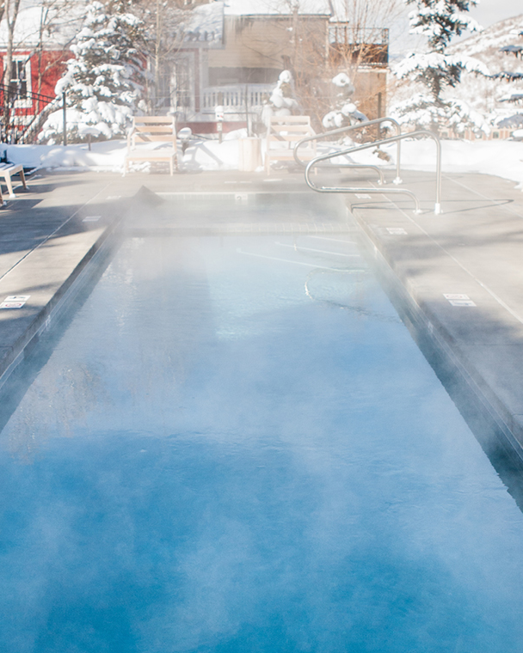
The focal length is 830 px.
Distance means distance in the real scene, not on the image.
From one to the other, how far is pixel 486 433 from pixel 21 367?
8.60 feet

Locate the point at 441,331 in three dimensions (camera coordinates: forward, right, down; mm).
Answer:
(5060, 1088, 24)

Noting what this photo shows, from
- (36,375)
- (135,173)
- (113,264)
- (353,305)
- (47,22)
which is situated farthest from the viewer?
(47,22)

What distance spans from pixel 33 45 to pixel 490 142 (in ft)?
53.4

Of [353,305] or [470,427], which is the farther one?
[353,305]

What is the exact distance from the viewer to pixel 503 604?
116 inches

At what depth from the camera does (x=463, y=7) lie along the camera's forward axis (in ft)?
62.8

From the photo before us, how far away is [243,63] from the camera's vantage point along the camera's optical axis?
108 feet

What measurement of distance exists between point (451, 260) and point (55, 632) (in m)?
4.75

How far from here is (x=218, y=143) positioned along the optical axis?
1526 cm

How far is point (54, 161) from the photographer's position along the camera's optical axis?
14.7 metres

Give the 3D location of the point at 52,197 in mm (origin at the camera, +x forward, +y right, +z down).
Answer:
(10508, -2712, -1679)

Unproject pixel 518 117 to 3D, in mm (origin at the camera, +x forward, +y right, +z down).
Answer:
(39912, 12367, -10132)

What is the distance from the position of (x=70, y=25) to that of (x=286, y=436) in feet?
75.6

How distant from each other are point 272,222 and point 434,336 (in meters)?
4.60

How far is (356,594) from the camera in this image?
301 centimetres

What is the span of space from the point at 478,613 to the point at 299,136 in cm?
1171

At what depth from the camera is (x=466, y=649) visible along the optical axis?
2.72 metres

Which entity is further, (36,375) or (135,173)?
(135,173)

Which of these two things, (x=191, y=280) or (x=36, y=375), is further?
(x=191, y=280)

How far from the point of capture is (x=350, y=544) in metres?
3.30

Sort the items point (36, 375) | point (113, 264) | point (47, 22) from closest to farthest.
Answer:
point (36, 375) → point (113, 264) → point (47, 22)

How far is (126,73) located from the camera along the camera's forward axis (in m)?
21.7
